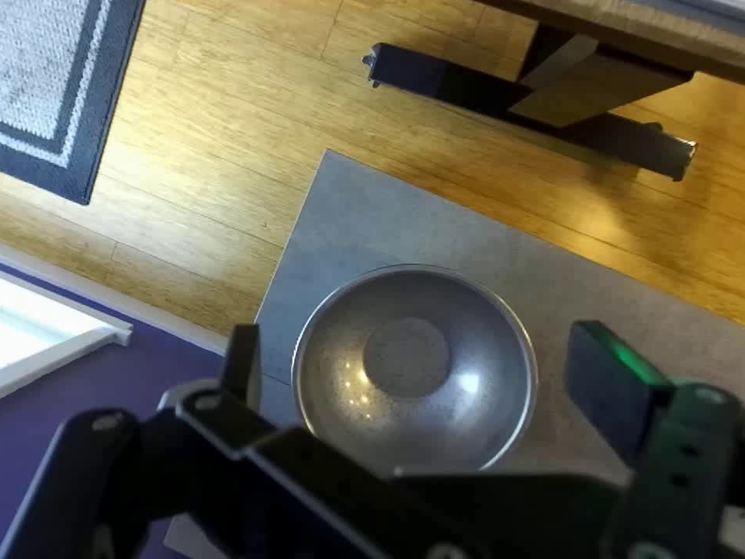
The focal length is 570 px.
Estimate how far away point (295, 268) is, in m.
0.542
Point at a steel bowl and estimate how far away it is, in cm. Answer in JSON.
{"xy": [416, 379], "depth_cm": 53.8}
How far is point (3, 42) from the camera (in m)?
1.394
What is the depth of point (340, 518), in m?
0.078
